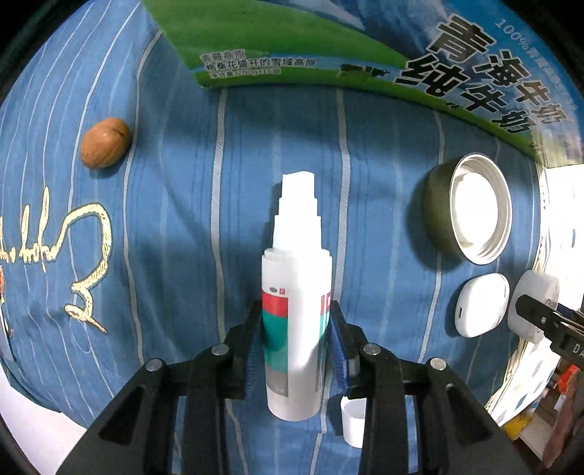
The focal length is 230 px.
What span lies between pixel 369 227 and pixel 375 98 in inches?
3.07

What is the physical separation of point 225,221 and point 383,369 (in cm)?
9.7

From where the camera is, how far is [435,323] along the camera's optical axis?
4.74 inches

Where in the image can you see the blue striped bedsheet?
(183, 219)

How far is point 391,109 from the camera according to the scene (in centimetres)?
10.5

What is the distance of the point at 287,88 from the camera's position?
10.3cm

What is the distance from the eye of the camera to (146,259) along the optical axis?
113mm

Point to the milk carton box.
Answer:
(365, 48)

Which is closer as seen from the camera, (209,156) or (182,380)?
(182,380)

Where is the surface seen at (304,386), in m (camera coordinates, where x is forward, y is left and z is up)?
(0.094, -0.005, -0.067)

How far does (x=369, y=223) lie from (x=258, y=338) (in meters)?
0.079

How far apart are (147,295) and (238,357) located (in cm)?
8.5

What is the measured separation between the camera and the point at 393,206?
0.366 feet

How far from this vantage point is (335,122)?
106mm

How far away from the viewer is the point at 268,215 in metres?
0.112

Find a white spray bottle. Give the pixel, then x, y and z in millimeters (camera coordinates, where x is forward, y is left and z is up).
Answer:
(296, 292), at (91, -1, -18)

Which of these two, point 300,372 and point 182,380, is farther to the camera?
point 300,372

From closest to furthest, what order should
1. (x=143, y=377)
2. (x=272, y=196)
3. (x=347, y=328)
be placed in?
(x=143, y=377) → (x=347, y=328) → (x=272, y=196)

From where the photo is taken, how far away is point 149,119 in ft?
0.337

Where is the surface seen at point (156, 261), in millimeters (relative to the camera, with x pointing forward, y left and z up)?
(114, 81, -8)
